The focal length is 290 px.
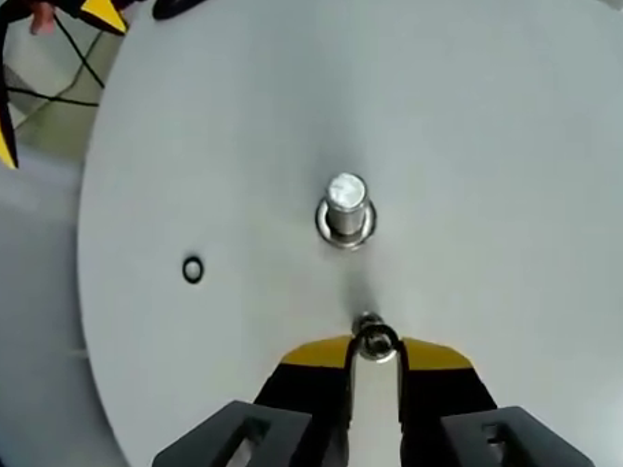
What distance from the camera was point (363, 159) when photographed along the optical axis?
19.5 cm

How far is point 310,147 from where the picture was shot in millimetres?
201

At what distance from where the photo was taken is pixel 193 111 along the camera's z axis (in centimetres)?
22.1

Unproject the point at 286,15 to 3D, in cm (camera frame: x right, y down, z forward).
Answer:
(-3.6, -21.6, 23.3)

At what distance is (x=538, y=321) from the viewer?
0.157 metres

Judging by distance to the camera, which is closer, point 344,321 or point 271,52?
point 344,321

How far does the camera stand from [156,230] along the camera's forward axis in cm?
20.4

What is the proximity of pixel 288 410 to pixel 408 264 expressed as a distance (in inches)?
5.26

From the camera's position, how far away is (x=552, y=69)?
19.2cm

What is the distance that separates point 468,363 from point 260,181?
16.9 cm

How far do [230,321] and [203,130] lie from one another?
0.147 m

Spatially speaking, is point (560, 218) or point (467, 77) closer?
point (560, 218)

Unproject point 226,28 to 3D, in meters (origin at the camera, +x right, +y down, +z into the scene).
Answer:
(-0.100, -0.208, 0.239)

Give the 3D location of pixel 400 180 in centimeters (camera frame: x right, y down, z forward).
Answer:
(6.0, -3.6, 18.9)

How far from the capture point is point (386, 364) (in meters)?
0.168

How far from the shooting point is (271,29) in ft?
0.756

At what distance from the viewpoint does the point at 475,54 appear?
0.203 meters

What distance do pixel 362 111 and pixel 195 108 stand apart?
143 mm

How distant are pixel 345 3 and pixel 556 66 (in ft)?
0.802

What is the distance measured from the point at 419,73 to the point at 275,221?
0.168 m

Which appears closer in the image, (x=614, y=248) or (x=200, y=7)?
(x=614, y=248)
